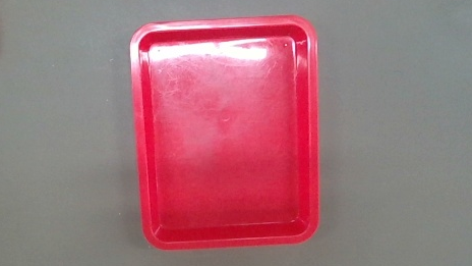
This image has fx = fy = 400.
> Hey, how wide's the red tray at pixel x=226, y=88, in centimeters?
26.5 cm
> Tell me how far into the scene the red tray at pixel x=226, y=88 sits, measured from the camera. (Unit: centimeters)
59.0 cm
